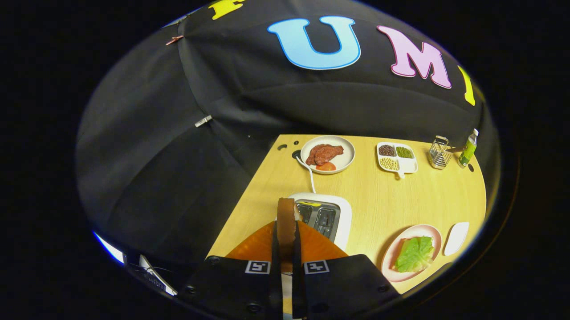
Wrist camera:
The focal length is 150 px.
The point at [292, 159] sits 0.581m from the camera.
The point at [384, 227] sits 0.295m from the camera.
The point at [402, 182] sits 0.367m from the camera.
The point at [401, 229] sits 0.267m from the camera.
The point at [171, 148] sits 0.514m from the camera.
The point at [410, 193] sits 0.332m from the camera.
